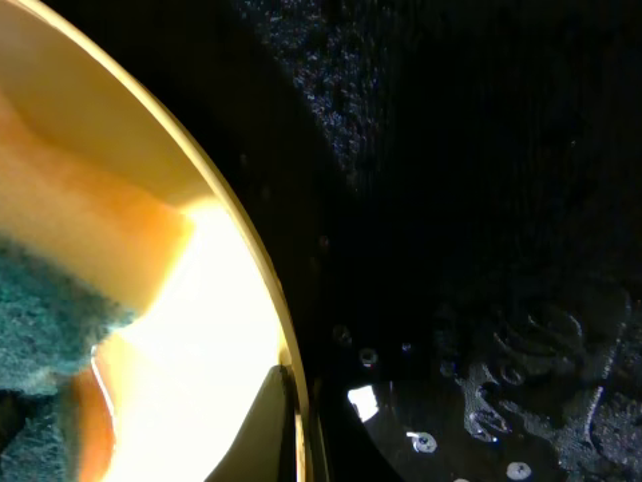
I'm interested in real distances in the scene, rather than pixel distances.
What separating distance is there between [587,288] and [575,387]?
22 millimetres

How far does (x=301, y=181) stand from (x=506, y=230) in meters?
0.04

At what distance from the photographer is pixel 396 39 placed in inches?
2.95

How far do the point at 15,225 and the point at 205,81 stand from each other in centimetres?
6.3

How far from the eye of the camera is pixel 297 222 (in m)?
0.09

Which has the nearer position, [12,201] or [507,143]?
[507,143]

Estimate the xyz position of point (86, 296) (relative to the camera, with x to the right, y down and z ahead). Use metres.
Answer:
(-0.059, 0.014, 0.105)

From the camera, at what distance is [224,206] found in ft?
0.29

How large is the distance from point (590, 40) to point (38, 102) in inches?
4.23

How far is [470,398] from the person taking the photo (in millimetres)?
96

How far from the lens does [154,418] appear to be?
0.387 ft

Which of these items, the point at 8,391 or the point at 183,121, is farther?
the point at 8,391

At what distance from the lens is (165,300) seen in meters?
0.10

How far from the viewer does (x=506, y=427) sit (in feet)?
0.32

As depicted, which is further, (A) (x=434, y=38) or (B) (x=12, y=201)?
(B) (x=12, y=201)

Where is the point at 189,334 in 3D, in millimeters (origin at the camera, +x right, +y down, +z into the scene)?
(-32, 23, 103)

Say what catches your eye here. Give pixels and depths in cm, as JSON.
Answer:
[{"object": "tray floor", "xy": [507, 400], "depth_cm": 9.4}]

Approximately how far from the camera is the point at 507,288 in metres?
0.09
